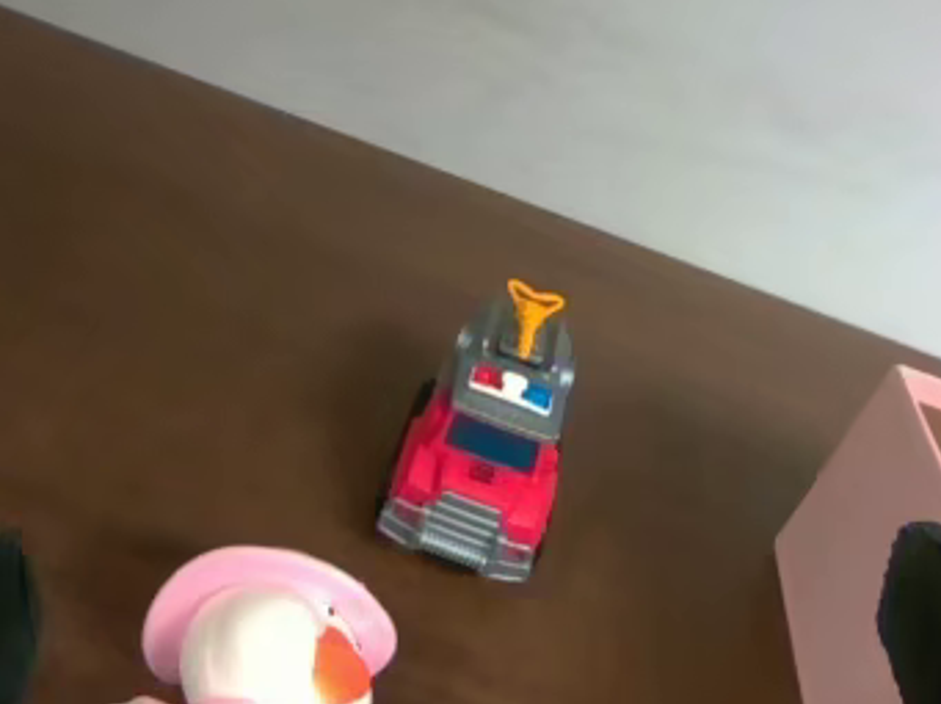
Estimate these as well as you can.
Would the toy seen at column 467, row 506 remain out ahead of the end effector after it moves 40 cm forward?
No

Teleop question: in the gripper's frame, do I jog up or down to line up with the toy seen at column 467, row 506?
Down

